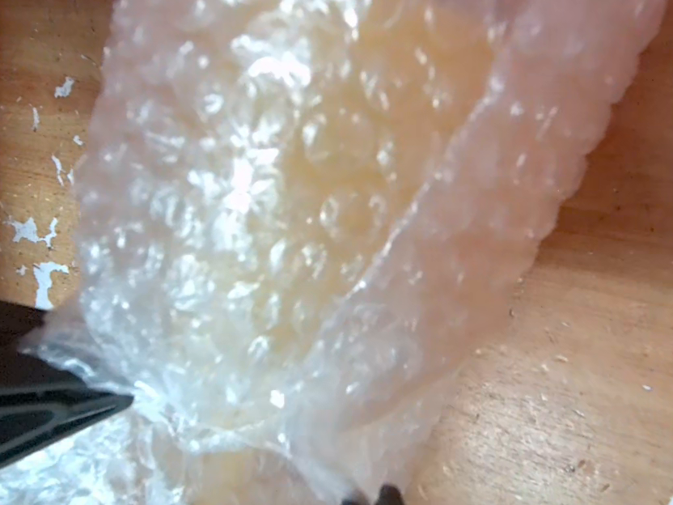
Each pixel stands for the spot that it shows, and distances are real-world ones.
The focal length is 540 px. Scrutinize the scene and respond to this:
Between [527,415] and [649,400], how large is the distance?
0.03 m

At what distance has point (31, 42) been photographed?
0.22 m

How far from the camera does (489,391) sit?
0.17 m

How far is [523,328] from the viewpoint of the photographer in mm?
160

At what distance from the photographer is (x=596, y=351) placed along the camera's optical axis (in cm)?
15.2

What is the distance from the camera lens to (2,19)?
22.8 centimetres

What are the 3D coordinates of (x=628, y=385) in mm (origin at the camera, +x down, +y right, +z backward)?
(35, 83, -150)

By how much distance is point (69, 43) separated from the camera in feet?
0.71

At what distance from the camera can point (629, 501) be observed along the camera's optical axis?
0.509ft

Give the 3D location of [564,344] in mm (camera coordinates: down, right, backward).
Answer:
(25, 67, -156)

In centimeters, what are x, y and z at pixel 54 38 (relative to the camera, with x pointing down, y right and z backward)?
(-7.9, -11.0, -21.8)

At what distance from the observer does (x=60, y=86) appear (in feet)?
0.72

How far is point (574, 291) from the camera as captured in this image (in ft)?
0.50
